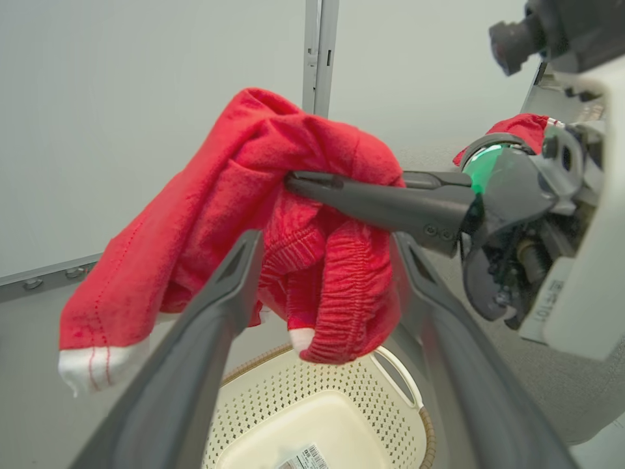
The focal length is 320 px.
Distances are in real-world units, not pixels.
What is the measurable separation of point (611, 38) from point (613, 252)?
57 millimetres

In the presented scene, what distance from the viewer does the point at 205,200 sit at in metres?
0.133

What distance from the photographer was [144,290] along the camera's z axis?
12.3 cm

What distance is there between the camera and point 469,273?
0.411 feet

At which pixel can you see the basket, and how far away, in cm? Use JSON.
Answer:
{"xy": [317, 404], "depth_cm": 56.7}

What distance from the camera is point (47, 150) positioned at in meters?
0.579

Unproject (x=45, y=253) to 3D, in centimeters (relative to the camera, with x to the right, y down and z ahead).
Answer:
(-57.3, 4.1, 67.7)

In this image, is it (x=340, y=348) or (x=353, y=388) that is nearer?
(x=340, y=348)

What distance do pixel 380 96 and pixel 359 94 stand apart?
79 mm

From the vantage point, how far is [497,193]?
125 millimetres

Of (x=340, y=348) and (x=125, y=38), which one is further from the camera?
(x=125, y=38)

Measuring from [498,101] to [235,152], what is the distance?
137.7 centimetres

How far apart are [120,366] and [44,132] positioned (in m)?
0.651

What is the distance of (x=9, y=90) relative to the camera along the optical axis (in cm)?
50.3

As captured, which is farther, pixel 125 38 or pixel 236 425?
pixel 125 38

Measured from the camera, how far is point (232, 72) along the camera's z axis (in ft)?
2.188

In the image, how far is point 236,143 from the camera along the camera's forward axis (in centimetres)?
13.3

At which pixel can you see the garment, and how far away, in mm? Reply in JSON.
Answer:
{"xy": [212, 195], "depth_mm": 133}

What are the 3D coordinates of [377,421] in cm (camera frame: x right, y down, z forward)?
(10.7, 30.3, 52.1)
